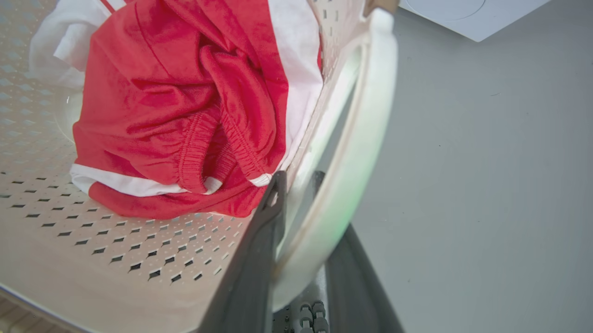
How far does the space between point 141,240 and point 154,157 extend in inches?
2.67

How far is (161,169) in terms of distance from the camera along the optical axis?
0.627 feet

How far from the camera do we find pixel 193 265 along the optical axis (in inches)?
6.81

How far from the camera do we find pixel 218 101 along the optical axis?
0.19 m

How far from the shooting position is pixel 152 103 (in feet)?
0.59

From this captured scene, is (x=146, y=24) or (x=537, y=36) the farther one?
(x=537, y=36)

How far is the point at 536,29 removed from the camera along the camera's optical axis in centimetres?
41.0

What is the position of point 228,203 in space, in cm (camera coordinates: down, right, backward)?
(3.7, -6.2, -21.6)

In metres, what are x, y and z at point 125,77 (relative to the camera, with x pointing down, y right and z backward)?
(-0.071, -0.135, -0.180)

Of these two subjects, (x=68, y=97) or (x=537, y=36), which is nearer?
(x=68, y=97)

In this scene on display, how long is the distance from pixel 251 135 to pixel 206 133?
38 millimetres

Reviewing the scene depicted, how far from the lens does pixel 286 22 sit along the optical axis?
0.543 feet

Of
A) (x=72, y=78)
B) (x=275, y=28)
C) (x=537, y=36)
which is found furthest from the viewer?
(x=537, y=36)

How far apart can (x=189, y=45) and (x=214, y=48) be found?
0.02m

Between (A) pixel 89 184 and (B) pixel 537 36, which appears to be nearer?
(A) pixel 89 184

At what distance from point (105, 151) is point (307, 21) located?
20.1 cm

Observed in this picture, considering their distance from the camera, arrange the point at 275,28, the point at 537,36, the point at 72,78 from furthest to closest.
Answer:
the point at 537,36 → the point at 72,78 → the point at 275,28

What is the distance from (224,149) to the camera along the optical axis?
20.5 cm

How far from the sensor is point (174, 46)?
0.567 ft

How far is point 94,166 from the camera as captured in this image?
0.653ft

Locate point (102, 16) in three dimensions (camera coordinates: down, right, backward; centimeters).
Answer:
(-13.1, -16.9, -19.3)

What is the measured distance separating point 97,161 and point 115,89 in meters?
0.07

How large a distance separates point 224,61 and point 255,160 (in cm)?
8.0
